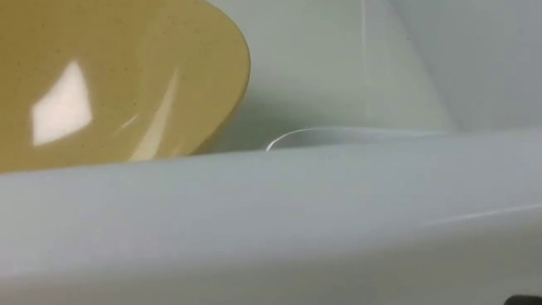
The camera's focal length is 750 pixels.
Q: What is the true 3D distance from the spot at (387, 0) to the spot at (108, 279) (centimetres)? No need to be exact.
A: About 45 cm apart.
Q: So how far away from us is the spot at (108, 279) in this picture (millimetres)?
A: Approximately 124 mm.
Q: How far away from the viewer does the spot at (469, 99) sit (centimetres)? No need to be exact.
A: 38 cm or so.
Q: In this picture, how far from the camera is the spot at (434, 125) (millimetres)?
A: Roughly 411 mm from the viewpoint.
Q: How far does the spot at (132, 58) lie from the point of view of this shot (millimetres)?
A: Looks like 371 mm.
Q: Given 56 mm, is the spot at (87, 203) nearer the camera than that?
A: no
